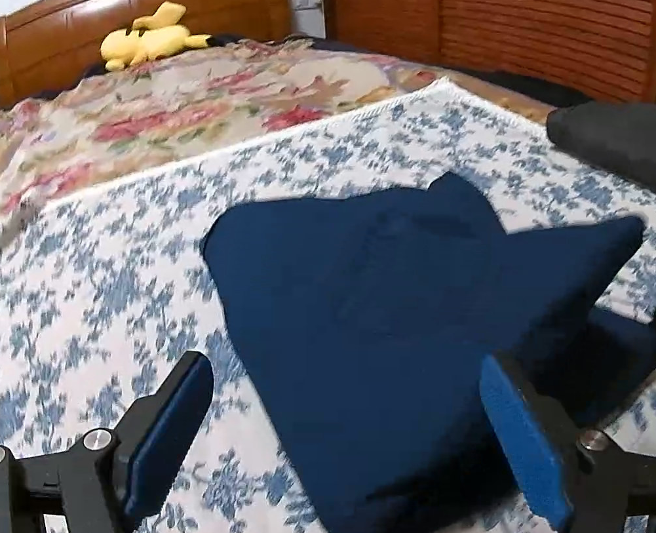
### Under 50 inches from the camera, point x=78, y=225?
Yes

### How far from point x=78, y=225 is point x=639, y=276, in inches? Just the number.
27.8

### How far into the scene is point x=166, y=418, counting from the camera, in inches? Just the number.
3.3

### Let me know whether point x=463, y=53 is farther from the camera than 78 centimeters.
Yes

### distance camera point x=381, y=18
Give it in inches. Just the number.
49.8

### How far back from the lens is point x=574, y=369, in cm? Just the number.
21.0

